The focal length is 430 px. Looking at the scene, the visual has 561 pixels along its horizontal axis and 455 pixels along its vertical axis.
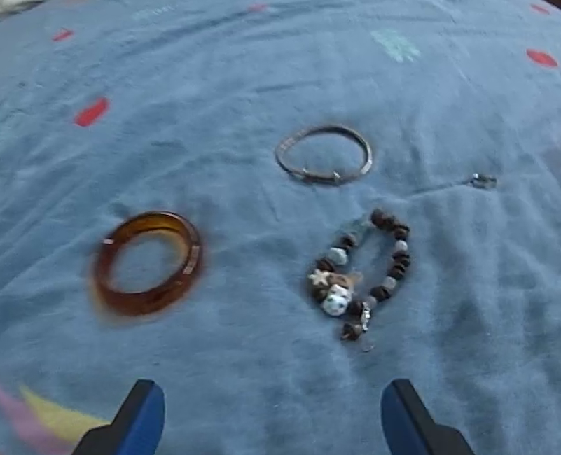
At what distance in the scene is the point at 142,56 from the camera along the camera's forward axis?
0.496 m

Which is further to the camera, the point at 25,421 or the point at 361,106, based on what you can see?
the point at 361,106

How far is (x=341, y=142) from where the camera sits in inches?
13.23

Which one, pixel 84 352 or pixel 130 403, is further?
pixel 84 352

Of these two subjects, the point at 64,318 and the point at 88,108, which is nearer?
the point at 64,318

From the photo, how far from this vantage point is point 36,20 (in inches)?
31.98

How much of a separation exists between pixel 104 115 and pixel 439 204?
1.063 feet

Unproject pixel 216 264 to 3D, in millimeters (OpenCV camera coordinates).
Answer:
(-40, 23, 265)

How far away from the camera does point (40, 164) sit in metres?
0.357

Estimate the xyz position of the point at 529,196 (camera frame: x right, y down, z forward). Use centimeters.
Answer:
(18.4, -2.7, 28.2)

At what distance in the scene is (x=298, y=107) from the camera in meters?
0.373

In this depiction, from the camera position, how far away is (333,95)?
385mm

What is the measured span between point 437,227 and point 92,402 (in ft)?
0.779

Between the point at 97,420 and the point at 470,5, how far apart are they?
29.81 inches

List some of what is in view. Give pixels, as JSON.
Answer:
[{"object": "silver bangle", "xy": [323, 153]}, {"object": "beaded bracelet", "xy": [361, 272]}]

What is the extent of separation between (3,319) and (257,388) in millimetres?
185

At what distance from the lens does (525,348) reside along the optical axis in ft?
0.683

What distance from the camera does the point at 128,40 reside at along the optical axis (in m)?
0.544
